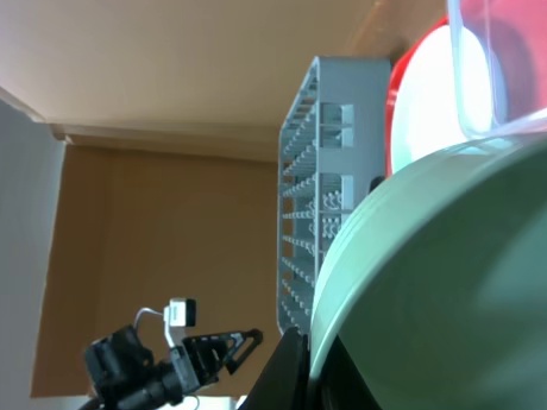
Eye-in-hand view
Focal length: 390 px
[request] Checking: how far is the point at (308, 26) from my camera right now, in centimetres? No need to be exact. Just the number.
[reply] 63
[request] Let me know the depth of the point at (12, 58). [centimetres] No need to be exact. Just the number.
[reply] 75
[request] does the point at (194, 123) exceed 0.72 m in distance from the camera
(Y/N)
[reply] Y.
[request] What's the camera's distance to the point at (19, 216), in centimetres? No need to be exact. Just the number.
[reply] 247
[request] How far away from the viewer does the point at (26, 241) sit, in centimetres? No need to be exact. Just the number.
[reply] 246
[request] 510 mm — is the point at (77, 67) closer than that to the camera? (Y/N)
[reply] N.
